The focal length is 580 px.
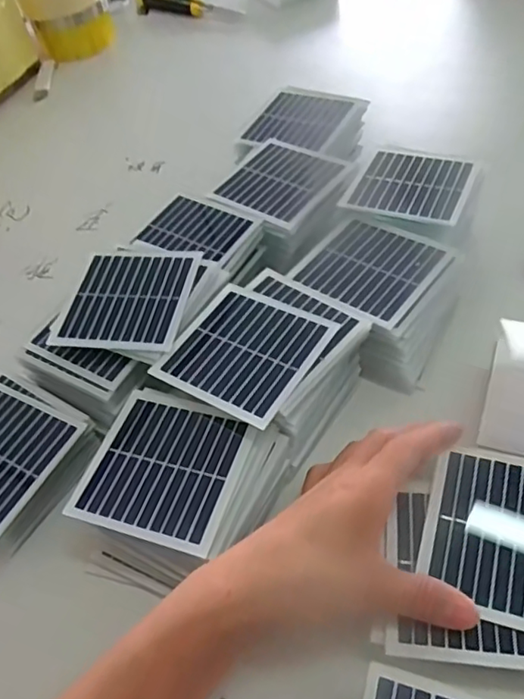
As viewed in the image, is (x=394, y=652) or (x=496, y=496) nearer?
(x=394, y=652)

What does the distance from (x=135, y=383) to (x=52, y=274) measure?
216 millimetres

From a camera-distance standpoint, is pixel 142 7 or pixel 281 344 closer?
pixel 281 344

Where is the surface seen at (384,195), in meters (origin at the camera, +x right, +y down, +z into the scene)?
(0.096, -0.120, 0.460)

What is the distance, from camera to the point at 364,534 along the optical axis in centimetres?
27.5

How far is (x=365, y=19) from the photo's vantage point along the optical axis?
2.828 feet

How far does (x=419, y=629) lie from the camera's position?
0.920ft

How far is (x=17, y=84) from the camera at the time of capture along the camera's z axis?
793 millimetres

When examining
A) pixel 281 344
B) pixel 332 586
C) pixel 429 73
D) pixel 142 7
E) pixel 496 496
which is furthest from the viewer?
pixel 142 7

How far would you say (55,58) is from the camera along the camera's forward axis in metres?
0.833

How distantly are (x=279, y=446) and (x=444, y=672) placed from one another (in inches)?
5.73

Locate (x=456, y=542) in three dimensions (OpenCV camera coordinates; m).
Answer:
(0.102, 0.101, 0.300)

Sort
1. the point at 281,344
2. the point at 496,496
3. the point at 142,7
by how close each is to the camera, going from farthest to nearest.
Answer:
the point at 142,7, the point at 281,344, the point at 496,496

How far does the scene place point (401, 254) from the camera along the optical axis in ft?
1.384

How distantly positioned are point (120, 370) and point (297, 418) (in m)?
0.126

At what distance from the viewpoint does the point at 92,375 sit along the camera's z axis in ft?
1.285

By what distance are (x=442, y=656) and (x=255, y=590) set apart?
0.323ft

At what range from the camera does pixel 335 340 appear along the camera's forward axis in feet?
1.206

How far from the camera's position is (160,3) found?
0.894 metres

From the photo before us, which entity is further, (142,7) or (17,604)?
(142,7)

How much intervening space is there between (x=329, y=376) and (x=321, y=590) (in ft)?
0.462

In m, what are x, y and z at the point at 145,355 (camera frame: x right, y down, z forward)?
(-0.077, 0.004, 0.383)

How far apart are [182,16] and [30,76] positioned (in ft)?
0.777
